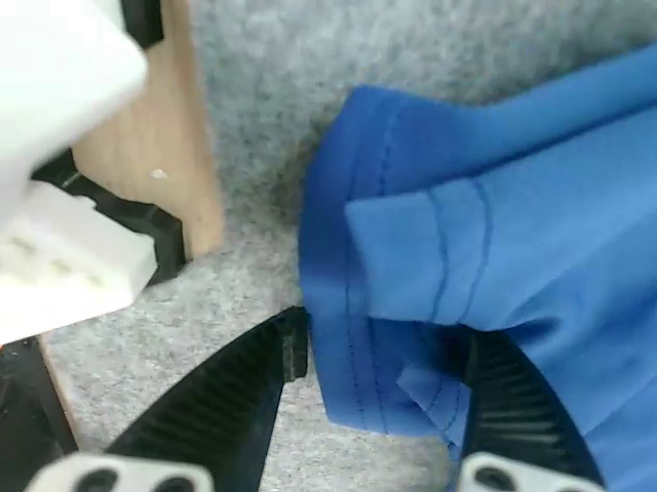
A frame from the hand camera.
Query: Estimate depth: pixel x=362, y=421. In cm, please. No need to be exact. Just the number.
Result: 13
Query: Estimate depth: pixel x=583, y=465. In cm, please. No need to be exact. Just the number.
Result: 7
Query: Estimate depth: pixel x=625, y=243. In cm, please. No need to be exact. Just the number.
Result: 10
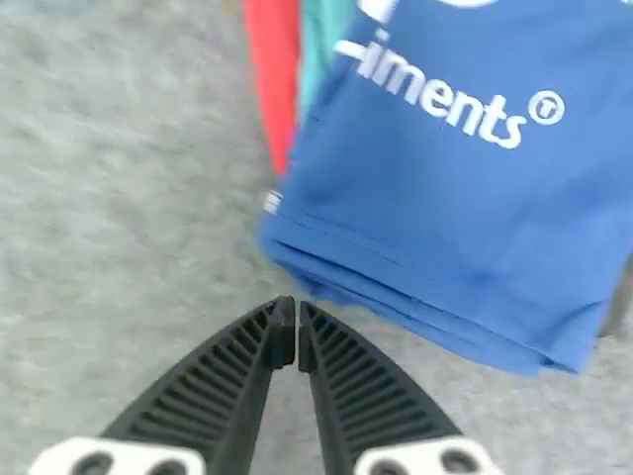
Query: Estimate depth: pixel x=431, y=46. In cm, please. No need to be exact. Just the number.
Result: 19
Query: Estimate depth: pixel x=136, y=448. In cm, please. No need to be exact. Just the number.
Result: 7
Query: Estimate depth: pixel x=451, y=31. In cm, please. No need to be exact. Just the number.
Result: 19
